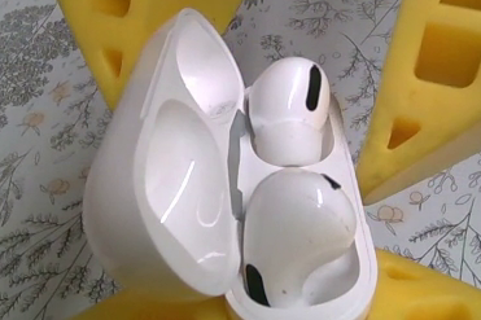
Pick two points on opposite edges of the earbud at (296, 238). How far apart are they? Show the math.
Physical size ≈ 1.4 cm
Edges: (244, 236), (353, 241)
Apparent size = √((353 - 244)² + (241 - 236)²) = 109 px
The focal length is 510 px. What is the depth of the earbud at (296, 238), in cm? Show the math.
Depth = focal length · physical size / apparent size = 510 · 1.4 / 109 = 6.6 cm
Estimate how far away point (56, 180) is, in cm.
31.7
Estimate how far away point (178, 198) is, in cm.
6.2
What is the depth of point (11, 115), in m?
0.362
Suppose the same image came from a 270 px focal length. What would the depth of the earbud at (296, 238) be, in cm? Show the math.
Depth = focal length · physical size / apparent size = 270 · 1.4 / 109 = 3.5 cm
